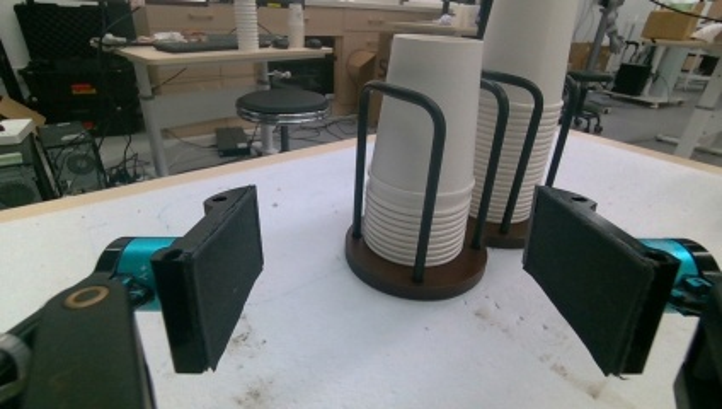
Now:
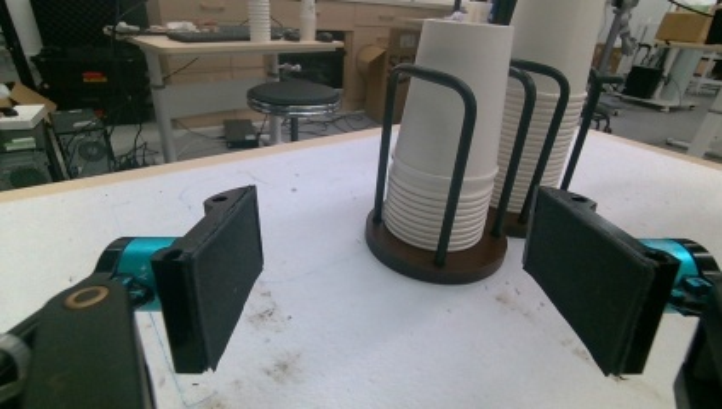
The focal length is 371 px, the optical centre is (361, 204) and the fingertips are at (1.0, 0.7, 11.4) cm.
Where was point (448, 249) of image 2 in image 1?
[426, 265]
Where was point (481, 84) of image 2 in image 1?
[452, 99]
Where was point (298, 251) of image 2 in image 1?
[277, 270]
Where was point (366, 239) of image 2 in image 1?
[346, 255]
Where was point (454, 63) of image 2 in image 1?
[424, 79]
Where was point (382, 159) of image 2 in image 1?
[358, 175]
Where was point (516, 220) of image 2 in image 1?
[498, 231]
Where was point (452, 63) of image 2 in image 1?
[422, 79]
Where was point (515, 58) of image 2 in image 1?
[488, 71]
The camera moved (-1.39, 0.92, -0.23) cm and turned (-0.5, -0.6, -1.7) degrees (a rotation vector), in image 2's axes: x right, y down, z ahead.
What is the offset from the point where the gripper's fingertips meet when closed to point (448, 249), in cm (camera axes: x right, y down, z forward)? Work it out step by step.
In image 1: (426, 265)
Lens distortion: small
Without the rotation = (426, 265) rotated by (0.5, 0.6, 1.7) degrees = (428, 264)
Shift in x = 428 − 448 = -20 px
Pixels from centre = 428 − 361 = 67 px
Depth = (focal length × move right − pixels from centre × move ahead) ÷ shift = (371 × (-1.39) − 67 × (-0.23)) ÷ (-20) = (-515.69 − (-15.41)) ÷ (-20) = -500.28 ÷ (-20) = 25.0 cm
Right of the camera = (x − centre x) × depth ÷ focal length = (448 − 361) × 25.0 ÷ 371 = 5.9 cm
Down from the camera = (y − centre y) × depth ÷ focal length = (249 − 204) × 25.0 ÷ 371 = 3.0 cm
From the fingertips = (right, down, depth) − fingertips = (5.9, 3.0, 25.0) − (1.0, 0.7, 11.4) = (4.9, 2.3, 13.6) cm
Would the fingertips close on that exact spot? no
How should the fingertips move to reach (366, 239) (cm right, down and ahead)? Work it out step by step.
In image 1: (346, 255)
Lens distortion: small
Without the rotation = (346, 255) rotated by (0.5, 0.6, 1.7) degrees = (348, 251)
Shift in x = 348 − 366 = -18 px
Pixels from centre = 348 − 361 = -13 px
Depth = (focal length × move right − pixels from centre × move ahead) ÷ shift = (371 × (-1.39) − (-13) × (-0.23)) ÷ (-18) = (-515.69 − 2.99) ÷ (-18) = -518.68 ÷ (-18) = 28.8 cm
Right of the camera = (x − centre x) × depth ÷ focal length = (366 − 361) × 28.8 ÷ 371 = 0.4 cm
Down from the camera = (y − centre y) × depth ÷ focal length = (239 − 204) × 28.8 ÷ 371 = 2.7 cm
From the fingertips = (right, down, depth) − fingertips = (0.4, 2.7, 28.8) − (1.0, 0.7, 11.4) = (-0.6, 2.0, 17.4) cm
Would the fingertips close on that exact spot? no
